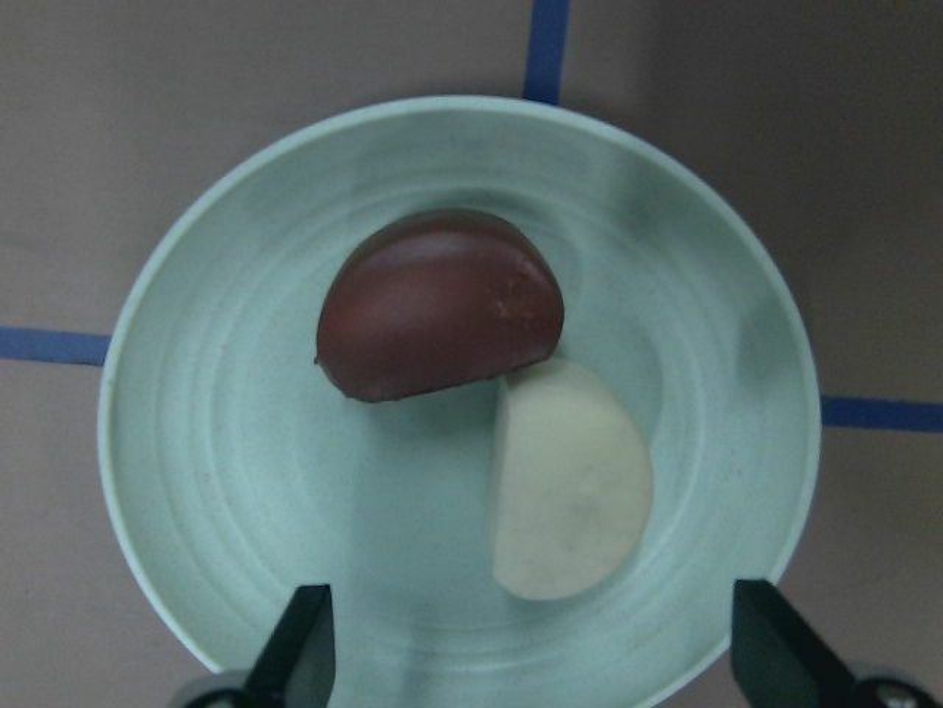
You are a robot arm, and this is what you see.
Q: What's the straight-line gap from fingertip to the plate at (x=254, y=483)?
A: 9.8 cm.
